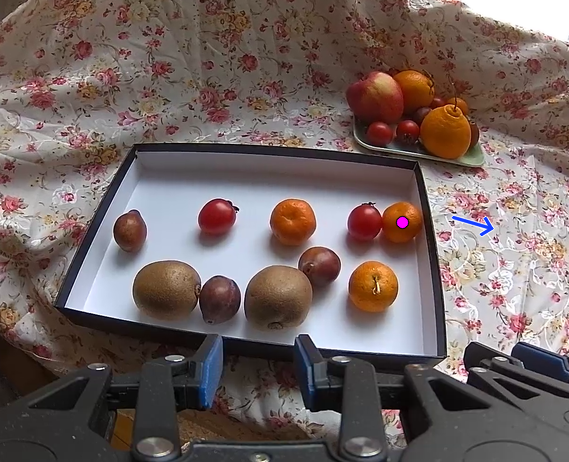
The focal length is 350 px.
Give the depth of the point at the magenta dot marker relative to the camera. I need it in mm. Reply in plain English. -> Looks like 309 mm.
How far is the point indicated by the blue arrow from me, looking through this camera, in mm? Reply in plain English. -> Depth: 350 mm.
